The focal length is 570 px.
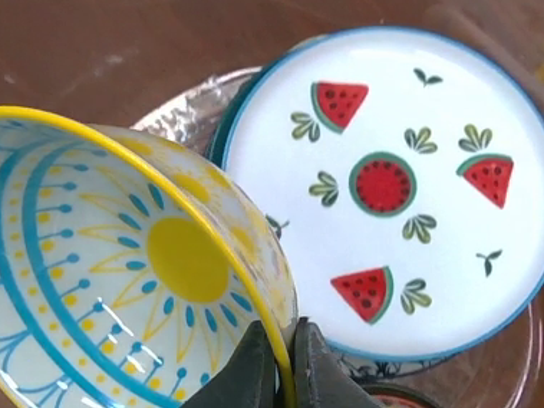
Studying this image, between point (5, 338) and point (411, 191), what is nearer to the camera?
point (5, 338)

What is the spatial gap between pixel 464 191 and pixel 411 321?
0.088 m

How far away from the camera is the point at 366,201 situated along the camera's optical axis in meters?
0.341

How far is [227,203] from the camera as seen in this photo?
0.464 ft

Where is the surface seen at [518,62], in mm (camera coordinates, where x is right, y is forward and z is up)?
(149, 346, 85)

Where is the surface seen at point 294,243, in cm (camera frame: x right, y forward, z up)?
(1.4, 33.2, -2.4)

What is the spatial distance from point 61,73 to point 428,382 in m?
0.345

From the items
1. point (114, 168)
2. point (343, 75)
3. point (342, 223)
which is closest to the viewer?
point (114, 168)

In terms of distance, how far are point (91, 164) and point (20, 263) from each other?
44 millimetres

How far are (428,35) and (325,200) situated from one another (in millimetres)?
125

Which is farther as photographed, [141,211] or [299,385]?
[141,211]

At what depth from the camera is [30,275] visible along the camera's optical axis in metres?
0.183

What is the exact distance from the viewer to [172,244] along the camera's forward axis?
0.181m

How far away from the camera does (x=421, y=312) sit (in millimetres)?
320

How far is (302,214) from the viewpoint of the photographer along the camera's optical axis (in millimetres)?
338

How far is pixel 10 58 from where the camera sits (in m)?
0.426

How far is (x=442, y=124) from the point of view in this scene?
357 mm

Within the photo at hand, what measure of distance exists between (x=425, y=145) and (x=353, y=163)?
4.7 cm

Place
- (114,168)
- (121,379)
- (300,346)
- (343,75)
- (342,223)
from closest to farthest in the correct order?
(300,346) < (114,168) < (121,379) < (342,223) < (343,75)

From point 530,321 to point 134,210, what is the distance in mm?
329

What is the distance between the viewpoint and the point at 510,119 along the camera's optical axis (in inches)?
13.89

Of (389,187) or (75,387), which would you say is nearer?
(75,387)

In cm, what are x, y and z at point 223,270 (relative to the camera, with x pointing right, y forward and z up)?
(-1.5, 17.5, -2.1)
